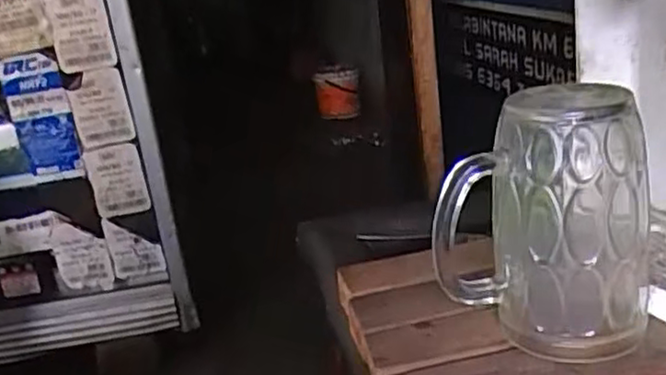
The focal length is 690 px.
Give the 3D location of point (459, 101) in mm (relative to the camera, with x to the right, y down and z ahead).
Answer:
(274, -187, 1508)

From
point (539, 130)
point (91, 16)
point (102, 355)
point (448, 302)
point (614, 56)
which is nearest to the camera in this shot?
point (539, 130)

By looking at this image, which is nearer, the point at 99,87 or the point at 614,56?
the point at 614,56

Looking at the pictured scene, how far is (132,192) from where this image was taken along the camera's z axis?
3.423 feet

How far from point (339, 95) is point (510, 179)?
2.374 m

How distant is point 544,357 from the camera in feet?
1.165

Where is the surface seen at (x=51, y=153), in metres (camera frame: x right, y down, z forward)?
(-0.412, -0.049, 1.013)

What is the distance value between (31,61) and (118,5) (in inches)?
5.66

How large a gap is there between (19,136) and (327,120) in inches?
71.34

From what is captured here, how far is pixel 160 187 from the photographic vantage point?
1.062m

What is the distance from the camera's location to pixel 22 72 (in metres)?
0.964

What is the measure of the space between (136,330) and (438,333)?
2.693 ft

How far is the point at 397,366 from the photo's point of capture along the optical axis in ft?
1.202

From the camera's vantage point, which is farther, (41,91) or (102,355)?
(102,355)

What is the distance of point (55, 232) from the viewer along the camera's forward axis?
41.58 inches

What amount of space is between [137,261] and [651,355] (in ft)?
2.859

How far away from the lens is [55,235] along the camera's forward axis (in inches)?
41.60

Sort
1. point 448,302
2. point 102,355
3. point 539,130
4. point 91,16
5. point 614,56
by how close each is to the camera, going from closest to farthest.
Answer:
1. point 539,130
2. point 448,302
3. point 614,56
4. point 91,16
5. point 102,355

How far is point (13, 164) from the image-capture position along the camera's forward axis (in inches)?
39.81

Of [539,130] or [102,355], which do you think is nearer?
[539,130]

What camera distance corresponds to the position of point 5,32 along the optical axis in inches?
37.06

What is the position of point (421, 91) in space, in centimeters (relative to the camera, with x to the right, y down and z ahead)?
(16.2, -17.5, 126.8)

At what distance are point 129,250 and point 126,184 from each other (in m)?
0.110
